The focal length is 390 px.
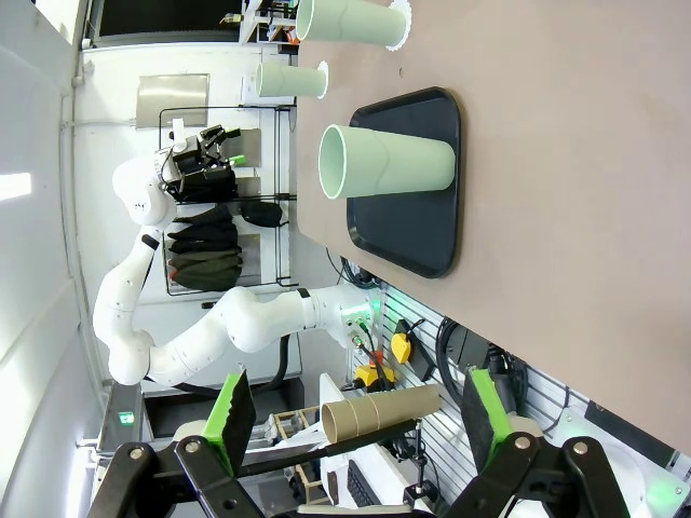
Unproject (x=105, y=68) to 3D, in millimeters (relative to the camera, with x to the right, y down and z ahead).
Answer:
(-2776, -2312, 3435)

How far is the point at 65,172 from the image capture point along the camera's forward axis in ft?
11.094

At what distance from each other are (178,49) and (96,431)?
449.8cm

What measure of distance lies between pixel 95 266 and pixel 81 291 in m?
0.352

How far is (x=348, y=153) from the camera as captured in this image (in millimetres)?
401

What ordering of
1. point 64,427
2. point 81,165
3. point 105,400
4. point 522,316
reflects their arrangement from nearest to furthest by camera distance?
1. point 522,316
2. point 64,427
3. point 81,165
4. point 105,400

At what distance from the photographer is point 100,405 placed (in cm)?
395.5

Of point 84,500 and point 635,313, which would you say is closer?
point 635,313

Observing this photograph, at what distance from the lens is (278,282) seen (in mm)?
4461

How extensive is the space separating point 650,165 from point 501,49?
0.220 metres

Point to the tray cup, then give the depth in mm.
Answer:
(390, 164), 427 mm

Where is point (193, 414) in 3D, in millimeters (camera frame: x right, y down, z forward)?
(-2215, 2098, 5068)

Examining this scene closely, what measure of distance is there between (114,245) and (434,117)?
4415mm

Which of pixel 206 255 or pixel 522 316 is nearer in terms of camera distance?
pixel 522 316

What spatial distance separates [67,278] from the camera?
140.16 inches

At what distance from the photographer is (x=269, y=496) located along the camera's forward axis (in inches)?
117.54

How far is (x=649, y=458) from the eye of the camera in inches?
13.12

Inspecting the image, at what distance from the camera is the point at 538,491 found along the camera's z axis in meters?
0.102
